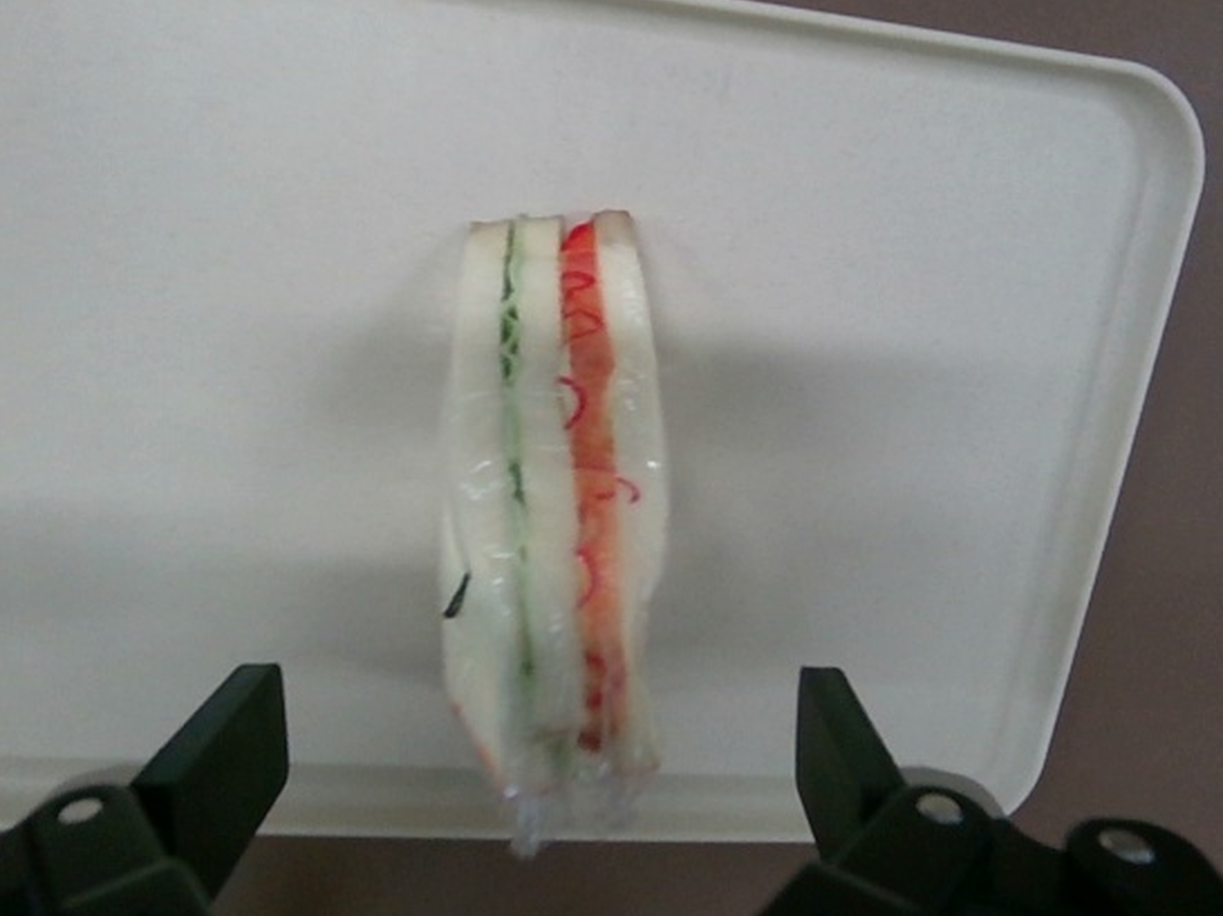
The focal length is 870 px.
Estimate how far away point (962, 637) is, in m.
0.30
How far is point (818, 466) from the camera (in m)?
0.28
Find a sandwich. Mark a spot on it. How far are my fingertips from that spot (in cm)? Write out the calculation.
Where the fingertips would meet: pixel (548, 679), depth ≈ 16.3 cm
Sandwich: pixel (556, 525), depth ≈ 19.9 cm
Ahead = object depth − fingertip depth = 19.9 − 16.3 = 3.6 cm
Right of the fingertips ≈ -0.1 cm
Down from the fingertips ≈ -2.4 cm
Distance = √(ahead² + right² + down²) = √(3.6² + (-0.1)² + (-2.4)²) = 4.3 cm
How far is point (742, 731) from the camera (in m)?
0.30
